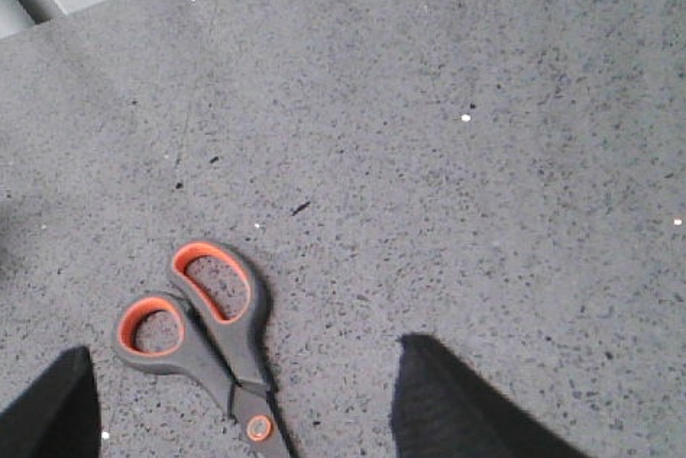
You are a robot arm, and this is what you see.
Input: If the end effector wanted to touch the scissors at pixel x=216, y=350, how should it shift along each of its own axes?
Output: Left 0.013 meters, down 0.110 meters and forward 0.186 meters.
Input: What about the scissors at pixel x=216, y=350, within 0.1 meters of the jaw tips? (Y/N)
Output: N.
